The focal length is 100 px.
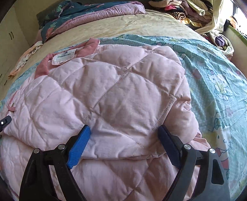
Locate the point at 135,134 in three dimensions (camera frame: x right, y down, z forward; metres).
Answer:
(0.012, 0.034, 0.095)

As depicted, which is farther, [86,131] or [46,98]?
[46,98]

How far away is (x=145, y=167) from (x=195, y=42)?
0.477 meters

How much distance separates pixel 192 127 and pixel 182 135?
1.6 cm

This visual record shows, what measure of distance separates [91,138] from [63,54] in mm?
283

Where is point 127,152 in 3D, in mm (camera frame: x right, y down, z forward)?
(4, 51, 87)

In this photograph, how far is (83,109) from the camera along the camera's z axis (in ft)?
0.365

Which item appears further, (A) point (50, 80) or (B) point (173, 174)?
(A) point (50, 80)

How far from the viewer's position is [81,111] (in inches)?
4.35

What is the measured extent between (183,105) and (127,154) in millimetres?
83

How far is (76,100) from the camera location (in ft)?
0.384

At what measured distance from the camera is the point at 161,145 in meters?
0.090

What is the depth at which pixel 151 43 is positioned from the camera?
0.266 meters

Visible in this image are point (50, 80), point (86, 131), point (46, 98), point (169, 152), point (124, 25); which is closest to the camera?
point (169, 152)

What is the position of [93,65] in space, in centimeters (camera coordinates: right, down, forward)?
(-4.7, -5.4, 14.2)

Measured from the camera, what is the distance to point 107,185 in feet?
0.252

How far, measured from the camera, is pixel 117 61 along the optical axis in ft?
0.466

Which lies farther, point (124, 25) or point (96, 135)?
point (124, 25)

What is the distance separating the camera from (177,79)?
0.382 feet

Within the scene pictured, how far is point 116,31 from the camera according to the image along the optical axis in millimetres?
380

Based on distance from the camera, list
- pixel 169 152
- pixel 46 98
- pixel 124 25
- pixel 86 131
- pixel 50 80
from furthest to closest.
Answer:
pixel 124 25 > pixel 50 80 > pixel 46 98 > pixel 86 131 > pixel 169 152

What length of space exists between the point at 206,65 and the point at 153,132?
0.886 feet

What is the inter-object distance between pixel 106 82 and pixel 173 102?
0.085 meters
